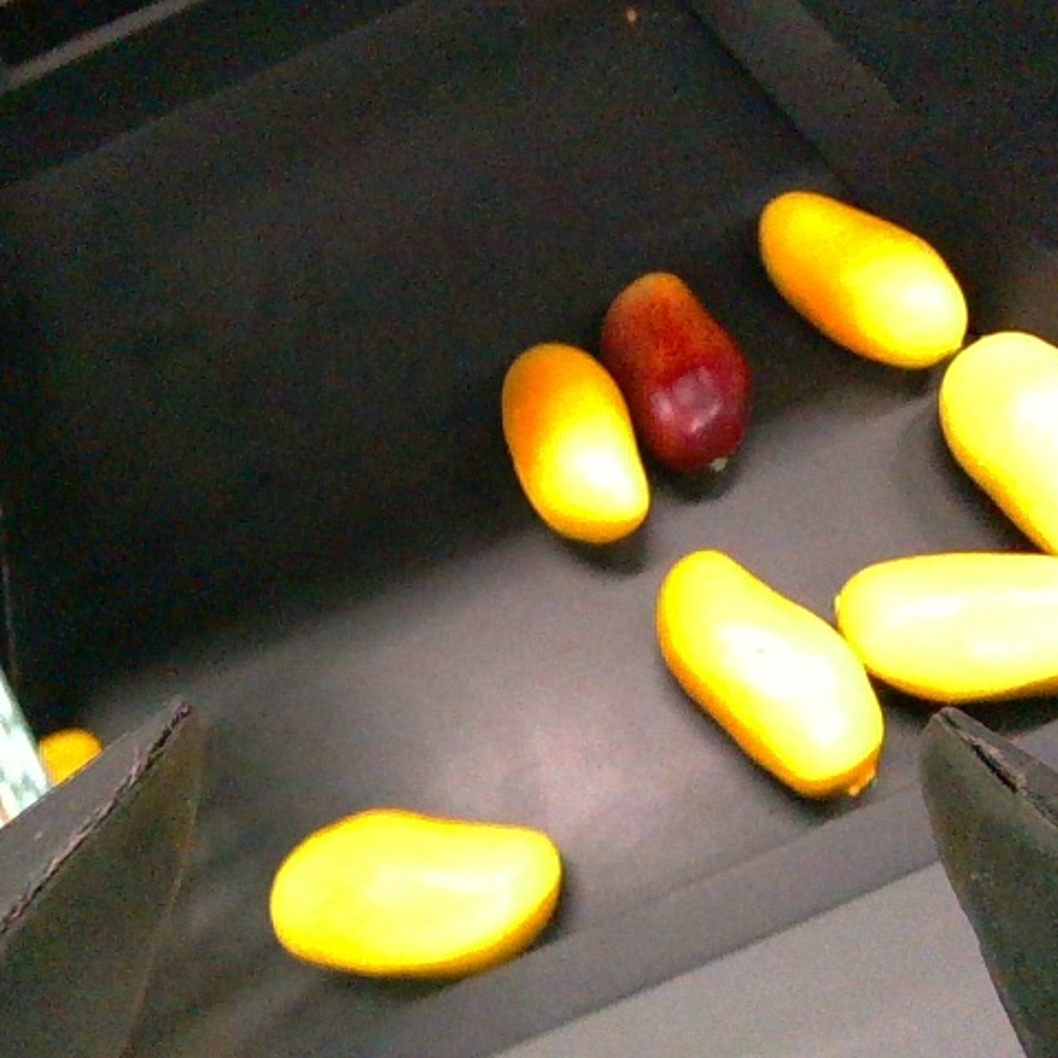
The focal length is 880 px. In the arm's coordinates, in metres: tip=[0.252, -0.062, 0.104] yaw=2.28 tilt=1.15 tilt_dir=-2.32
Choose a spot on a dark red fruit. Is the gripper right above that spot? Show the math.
Dark red fruit: pixel (675, 366)
Spot straight below the gripper: (680, 1026)
Gap right in the image ≈ 0.033 m
Gap up in the image ≈ 0.279 m
Image right, in the arm's axes = (cos(yaw), sin(yaw)) = (cos(2.28), sin(2.28)) = (-0.651, 0.759)
Image up, in the arm's axes = (-sin(yaw), cos(yaw)) = (-0.759, -0.651)
Move = gap right · image right + gap up · image up = 0.033 · (-0.651, 0.759) + 0.279 · (-0.759, -0.651) = (-0.233, -0.157) m
Target = tip + move = (0.252, -0.062) + (-0.233, -0.157) = (0.019, -0.219) m
Length of the move = √((-0.233)² + (-0.157)²) = 0.281 m
Lined up (within 0.02 m)? 0.281 ≥ 0.02, so no
